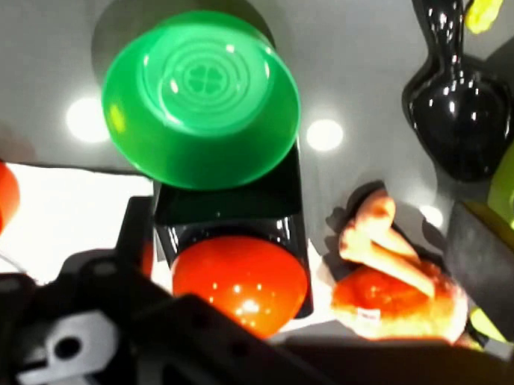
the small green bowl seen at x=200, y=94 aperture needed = 11.5 centimeters
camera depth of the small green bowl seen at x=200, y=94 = 36.5 centimeters
